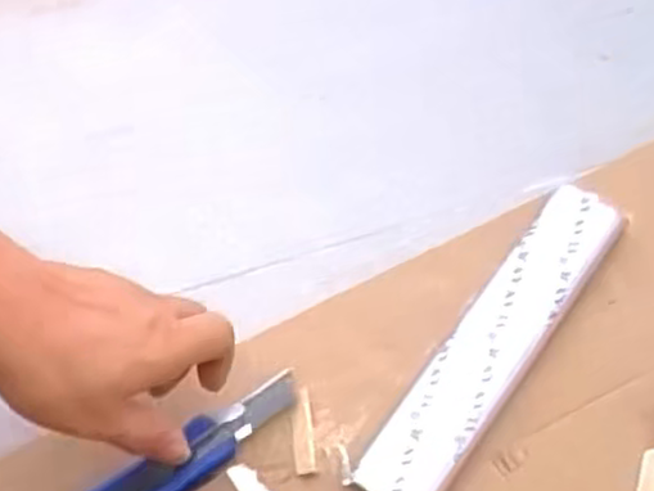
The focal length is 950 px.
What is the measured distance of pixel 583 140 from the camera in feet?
2.193

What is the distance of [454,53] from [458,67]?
0.013 metres

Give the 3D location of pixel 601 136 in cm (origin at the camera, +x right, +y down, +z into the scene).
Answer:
(19.3, -7.6, 66.8)

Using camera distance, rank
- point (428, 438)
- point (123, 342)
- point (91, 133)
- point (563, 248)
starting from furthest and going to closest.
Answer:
point (91, 133), point (563, 248), point (428, 438), point (123, 342)

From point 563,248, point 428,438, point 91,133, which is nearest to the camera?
point 428,438

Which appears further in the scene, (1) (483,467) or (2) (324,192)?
(2) (324,192)

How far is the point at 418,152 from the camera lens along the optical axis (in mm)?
670

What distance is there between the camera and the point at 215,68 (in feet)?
2.327

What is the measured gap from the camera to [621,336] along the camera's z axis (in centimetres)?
60.4

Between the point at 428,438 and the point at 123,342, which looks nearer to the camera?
the point at 123,342

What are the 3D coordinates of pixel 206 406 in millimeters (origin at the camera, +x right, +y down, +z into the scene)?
(-73, 98, 577)

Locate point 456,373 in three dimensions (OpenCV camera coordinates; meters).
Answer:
(0.079, 0.077, 0.578)

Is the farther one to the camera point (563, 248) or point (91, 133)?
point (91, 133)

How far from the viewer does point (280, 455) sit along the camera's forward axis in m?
0.567

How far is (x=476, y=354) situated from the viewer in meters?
0.584

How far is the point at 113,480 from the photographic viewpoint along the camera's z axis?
1.813 feet

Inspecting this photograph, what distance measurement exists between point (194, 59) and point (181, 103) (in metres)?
0.040

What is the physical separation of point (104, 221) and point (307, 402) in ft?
0.625

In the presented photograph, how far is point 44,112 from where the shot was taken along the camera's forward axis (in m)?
0.686

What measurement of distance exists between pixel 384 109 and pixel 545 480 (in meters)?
0.281

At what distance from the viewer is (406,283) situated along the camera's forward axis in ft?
2.018

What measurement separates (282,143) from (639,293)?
26.4 cm

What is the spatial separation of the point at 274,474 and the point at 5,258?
0.217 meters
